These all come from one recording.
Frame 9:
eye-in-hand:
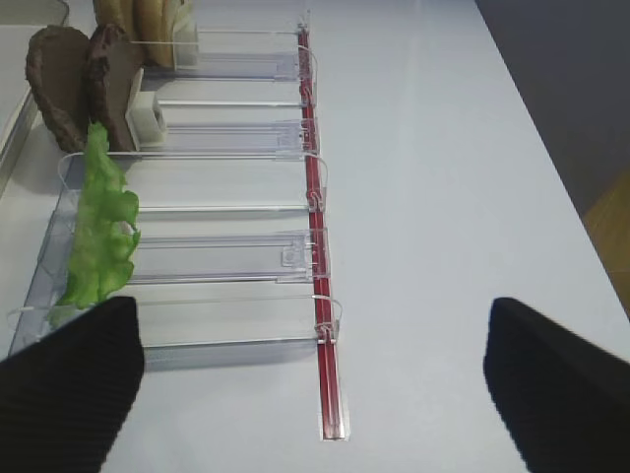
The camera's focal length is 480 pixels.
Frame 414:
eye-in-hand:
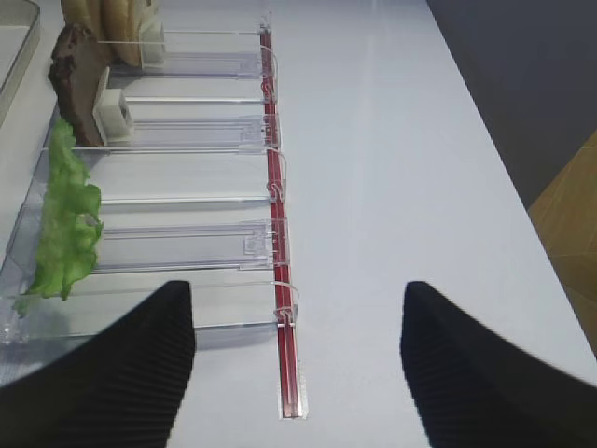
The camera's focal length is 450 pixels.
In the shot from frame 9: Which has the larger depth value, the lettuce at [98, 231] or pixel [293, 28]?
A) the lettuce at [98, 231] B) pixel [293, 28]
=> B)
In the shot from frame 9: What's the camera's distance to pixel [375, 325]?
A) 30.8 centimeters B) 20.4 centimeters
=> A)
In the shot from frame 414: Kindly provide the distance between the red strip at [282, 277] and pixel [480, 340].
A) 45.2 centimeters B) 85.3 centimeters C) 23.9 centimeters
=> C)
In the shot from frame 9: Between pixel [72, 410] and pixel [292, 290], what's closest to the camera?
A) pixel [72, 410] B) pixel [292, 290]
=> A)
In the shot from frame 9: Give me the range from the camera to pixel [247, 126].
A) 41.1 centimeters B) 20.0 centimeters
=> A)
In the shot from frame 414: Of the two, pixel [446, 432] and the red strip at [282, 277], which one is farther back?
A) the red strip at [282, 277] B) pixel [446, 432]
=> A)
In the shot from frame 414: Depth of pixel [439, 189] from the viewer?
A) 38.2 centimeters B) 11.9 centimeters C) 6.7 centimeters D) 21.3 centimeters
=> A)
